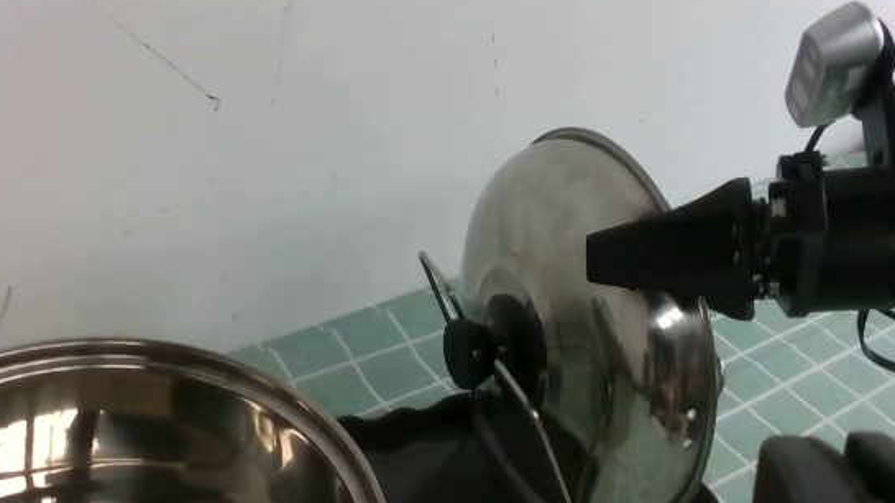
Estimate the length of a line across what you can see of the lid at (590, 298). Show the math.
True size ≈ 18.0 cm
Endpoints: (512, 158), (696, 489)
Apparent size = sqrt((696 - 512)^2 + (489 - 158)^2) = 379 px
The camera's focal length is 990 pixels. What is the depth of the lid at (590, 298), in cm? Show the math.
Distance = focal length * true size / apparent size = 990 * 18.0 / 379 = 47.0 cm
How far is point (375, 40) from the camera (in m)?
0.584
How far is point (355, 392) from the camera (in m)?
0.657
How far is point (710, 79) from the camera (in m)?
0.791
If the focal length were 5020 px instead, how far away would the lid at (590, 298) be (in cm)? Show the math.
Distance = focal length * true size / apparent size = 5020 * 18.0 / 379 = 238.4 cm
